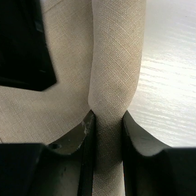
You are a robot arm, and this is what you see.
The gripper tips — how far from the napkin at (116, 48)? 5.3 centimeters
